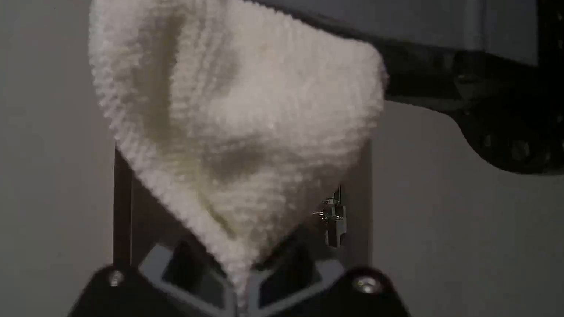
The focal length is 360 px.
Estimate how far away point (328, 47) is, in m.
0.085
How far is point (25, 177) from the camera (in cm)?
38.0
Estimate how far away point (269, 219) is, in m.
0.086
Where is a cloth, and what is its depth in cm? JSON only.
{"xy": [242, 111], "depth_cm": 8.9}
